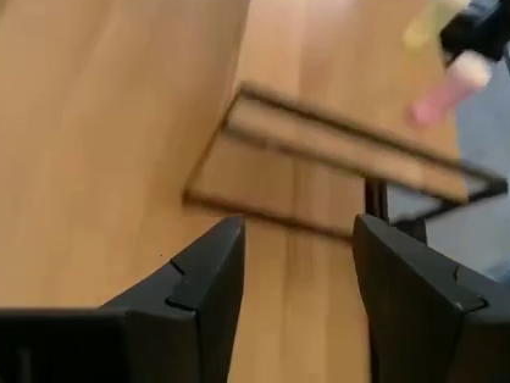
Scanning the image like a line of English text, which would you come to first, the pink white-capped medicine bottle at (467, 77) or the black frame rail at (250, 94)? The black frame rail.
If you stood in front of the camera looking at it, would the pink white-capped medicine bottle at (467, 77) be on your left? Yes.
